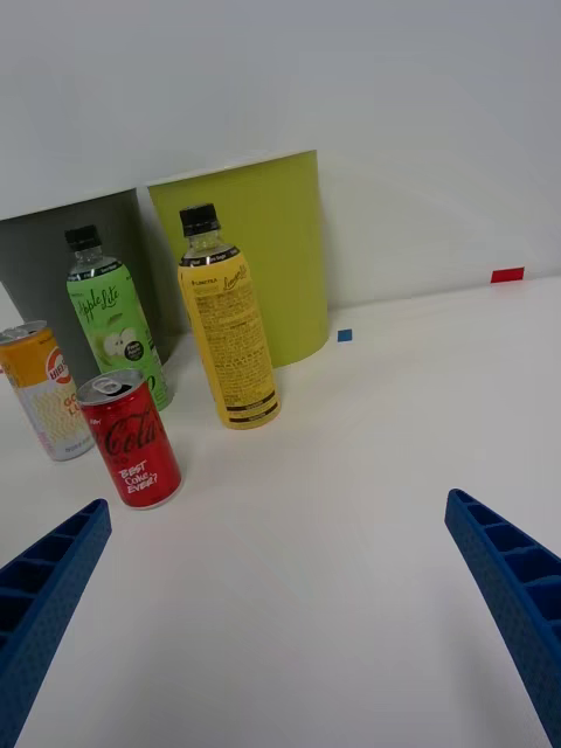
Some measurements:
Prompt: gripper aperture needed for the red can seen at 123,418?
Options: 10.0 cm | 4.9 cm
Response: 4.9 cm

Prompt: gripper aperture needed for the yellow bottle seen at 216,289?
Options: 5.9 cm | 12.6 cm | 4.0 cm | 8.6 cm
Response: 5.9 cm

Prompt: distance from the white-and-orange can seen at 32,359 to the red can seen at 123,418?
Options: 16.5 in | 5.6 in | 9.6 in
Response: 5.6 in

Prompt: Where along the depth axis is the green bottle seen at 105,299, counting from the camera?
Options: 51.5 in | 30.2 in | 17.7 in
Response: 17.7 in

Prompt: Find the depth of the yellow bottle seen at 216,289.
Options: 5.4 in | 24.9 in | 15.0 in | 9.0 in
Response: 15.0 in

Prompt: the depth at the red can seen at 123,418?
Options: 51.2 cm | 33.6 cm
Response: 33.6 cm

